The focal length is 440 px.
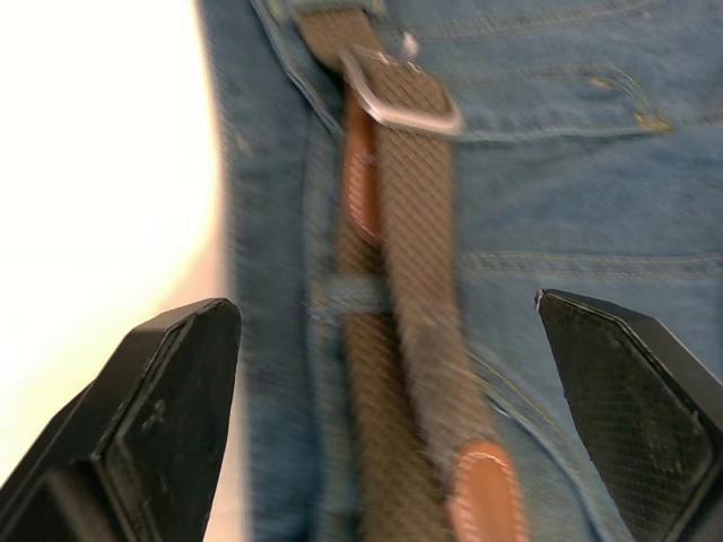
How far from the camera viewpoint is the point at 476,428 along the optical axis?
11.8 centimetres

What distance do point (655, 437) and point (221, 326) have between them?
0.256 ft

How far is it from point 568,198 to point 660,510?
0.14 meters

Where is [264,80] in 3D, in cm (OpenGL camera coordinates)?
(-4.0, 7.6, -17.9)

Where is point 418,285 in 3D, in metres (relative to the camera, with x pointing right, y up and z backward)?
(0.016, -0.005, -0.129)

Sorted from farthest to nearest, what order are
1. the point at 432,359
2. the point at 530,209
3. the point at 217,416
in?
the point at 530,209
the point at 432,359
the point at 217,416

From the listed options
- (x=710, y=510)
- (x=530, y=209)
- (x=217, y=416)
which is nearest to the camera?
(x=710, y=510)

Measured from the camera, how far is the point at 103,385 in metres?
0.06

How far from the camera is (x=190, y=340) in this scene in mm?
74

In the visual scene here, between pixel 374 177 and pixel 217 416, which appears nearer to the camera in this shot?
pixel 217 416

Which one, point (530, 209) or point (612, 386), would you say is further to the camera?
point (530, 209)

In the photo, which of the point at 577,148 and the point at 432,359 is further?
the point at 577,148

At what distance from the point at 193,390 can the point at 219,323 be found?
1.8cm

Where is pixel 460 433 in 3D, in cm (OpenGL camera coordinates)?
(2.6, -4.4, -11.5)

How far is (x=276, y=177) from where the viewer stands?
0.16m

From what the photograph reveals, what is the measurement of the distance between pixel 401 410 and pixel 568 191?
0.12 metres

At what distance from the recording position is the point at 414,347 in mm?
121

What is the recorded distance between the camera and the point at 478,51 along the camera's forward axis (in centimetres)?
20.6

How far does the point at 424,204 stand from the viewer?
13.9 centimetres

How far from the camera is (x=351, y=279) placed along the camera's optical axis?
13.5 centimetres

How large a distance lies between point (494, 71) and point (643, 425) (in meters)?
0.18

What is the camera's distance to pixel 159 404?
63 mm
